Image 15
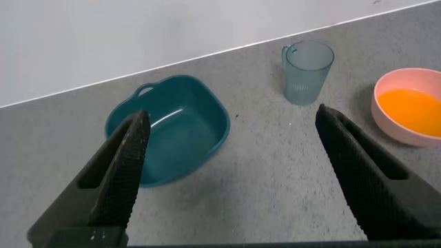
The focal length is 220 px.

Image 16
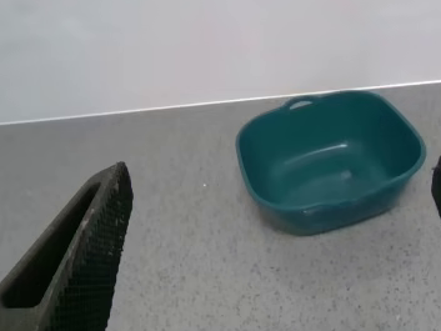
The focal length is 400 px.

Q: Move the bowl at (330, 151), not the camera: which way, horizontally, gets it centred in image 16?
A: left
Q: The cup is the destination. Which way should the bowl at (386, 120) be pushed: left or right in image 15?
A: left
